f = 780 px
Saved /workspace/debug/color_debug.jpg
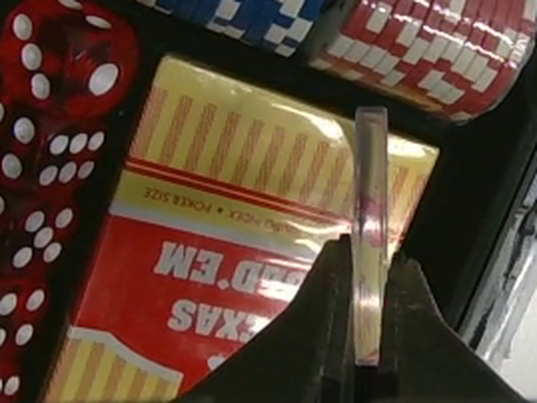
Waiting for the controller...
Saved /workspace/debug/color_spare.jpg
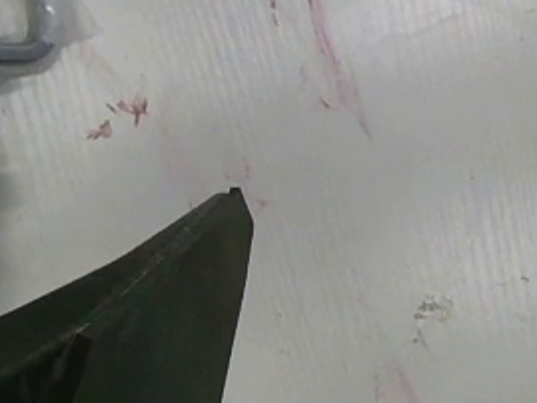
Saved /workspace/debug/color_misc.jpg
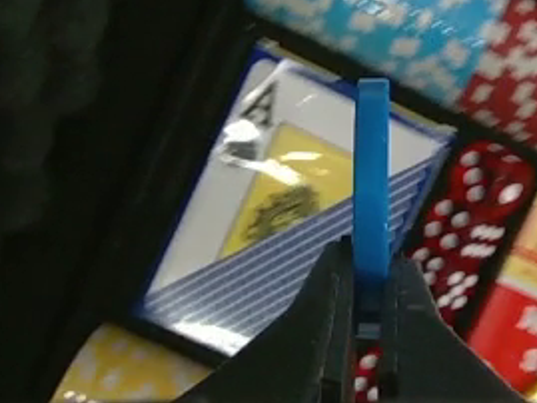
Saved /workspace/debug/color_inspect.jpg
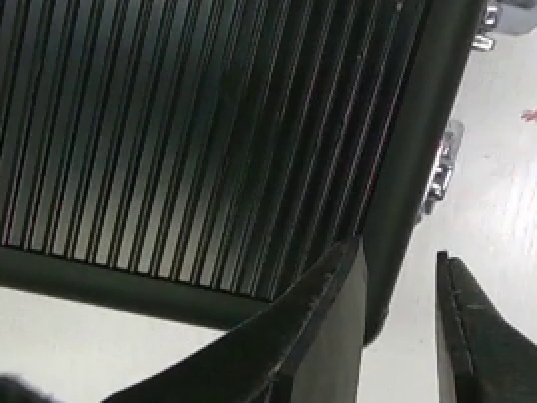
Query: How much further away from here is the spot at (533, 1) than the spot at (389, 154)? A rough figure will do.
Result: 35 mm.
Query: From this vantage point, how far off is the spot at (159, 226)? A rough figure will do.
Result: 199 mm.
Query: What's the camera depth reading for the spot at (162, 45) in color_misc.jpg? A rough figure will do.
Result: 224 mm.
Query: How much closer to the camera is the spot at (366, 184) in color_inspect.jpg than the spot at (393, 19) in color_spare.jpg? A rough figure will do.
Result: 129 mm.
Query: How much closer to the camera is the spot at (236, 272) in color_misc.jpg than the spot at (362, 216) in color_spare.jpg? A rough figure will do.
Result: 86 mm.
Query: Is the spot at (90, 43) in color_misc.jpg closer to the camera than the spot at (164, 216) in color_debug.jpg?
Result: No.
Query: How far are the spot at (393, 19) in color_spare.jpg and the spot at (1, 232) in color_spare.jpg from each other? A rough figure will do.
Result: 173 mm.
